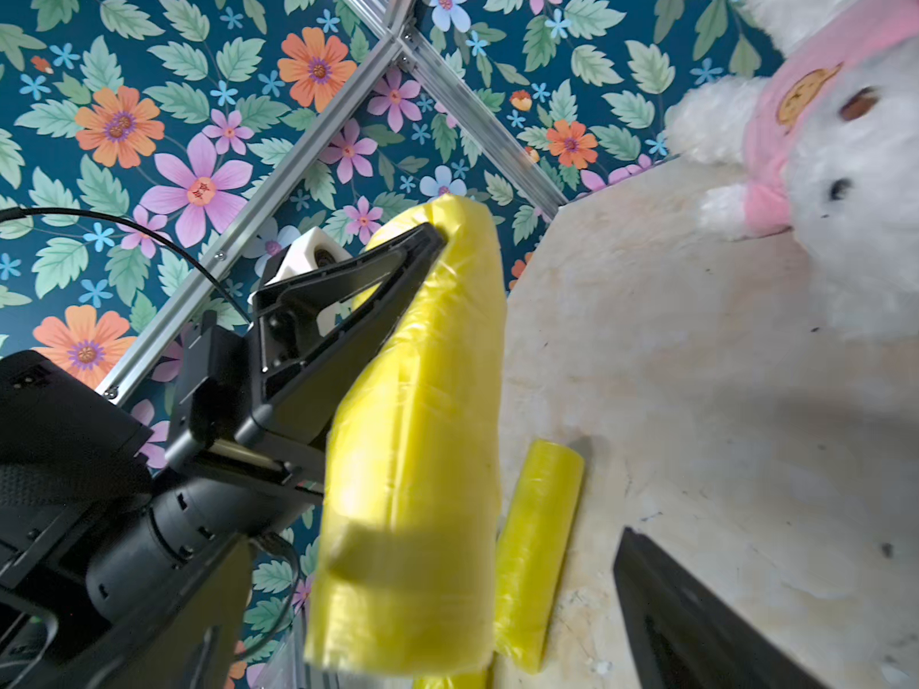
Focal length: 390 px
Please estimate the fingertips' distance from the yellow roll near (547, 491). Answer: 219 mm
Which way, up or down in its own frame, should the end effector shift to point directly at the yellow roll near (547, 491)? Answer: down
